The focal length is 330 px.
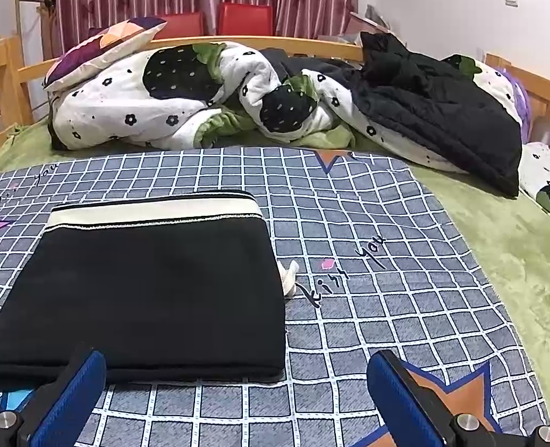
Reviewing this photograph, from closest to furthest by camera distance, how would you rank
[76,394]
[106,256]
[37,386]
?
[76,394], [37,386], [106,256]

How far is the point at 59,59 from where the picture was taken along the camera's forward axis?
2.137 ft

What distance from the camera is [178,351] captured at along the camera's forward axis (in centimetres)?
25.5

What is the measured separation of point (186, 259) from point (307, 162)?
1.317 feet

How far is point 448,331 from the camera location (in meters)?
0.33

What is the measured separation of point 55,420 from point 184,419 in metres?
0.21

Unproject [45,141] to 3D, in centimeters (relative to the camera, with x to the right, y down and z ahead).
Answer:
(-70.4, -28.4, 82.4)

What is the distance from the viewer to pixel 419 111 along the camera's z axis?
746 millimetres

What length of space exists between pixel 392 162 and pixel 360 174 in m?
0.13

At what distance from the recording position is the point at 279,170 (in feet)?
2.10

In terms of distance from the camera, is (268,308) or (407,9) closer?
(268,308)

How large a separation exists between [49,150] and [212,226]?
720 millimetres

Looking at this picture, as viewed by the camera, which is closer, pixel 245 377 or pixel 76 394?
pixel 76 394

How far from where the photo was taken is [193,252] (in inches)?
13.86

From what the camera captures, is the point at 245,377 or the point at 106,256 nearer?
the point at 245,377

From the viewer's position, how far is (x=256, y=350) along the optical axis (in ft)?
0.89

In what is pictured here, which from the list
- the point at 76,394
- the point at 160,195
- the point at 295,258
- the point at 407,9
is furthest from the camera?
the point at 407,9

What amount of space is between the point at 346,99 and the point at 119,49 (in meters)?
0.58

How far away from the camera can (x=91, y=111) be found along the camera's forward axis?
2.049 ft

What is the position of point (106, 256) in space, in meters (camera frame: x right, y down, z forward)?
(-0.195, 0.036, 0.343)

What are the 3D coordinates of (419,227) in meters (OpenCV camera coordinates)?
(0.249, 0.002, 0.528)

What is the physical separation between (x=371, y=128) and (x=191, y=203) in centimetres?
54.7

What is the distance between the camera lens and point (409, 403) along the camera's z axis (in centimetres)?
7.7
